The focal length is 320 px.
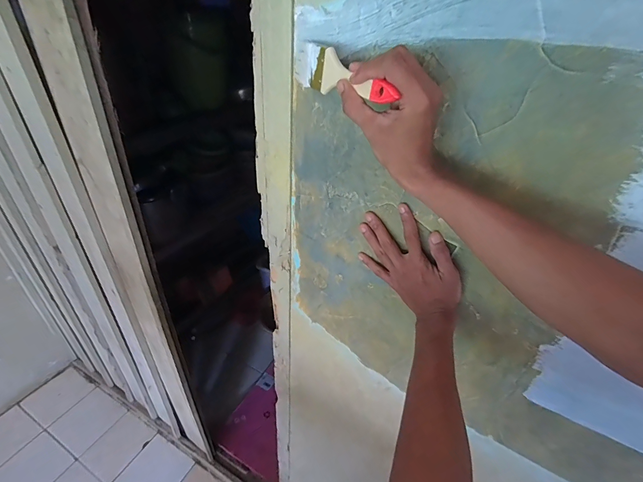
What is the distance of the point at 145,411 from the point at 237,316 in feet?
2.598

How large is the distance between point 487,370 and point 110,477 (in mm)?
1951

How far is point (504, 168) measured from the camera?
0.355m

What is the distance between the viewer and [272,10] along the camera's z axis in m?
0.383

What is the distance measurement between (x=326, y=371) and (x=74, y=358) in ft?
6.473

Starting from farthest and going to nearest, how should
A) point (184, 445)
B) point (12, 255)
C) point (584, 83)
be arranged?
point (184, 445) > point (12, 255) > point (584, 83)

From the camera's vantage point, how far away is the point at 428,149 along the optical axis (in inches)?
12.39

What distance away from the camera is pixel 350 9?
1.144 ft

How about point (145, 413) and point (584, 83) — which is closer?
point (584, 83)

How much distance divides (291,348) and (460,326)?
1.290ft

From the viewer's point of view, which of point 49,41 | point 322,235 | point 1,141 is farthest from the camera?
point 1,141

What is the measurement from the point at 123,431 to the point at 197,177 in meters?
1.461

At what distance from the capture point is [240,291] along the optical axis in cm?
238.1

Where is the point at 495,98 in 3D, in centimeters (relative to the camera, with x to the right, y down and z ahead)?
(18.0, -14.7, 32.8)

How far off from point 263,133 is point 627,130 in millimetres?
417

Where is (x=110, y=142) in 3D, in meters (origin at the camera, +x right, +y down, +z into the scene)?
(-0.470, -0.221, 0.706)

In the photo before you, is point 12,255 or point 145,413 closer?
point 12,255

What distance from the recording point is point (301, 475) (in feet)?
3.580

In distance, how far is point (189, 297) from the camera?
2.177 m

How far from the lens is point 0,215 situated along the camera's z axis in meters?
1.350

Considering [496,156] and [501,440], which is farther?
[501,440]

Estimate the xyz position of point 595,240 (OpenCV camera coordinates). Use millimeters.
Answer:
(297, -1, 344)

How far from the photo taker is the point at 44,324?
175.3 cm
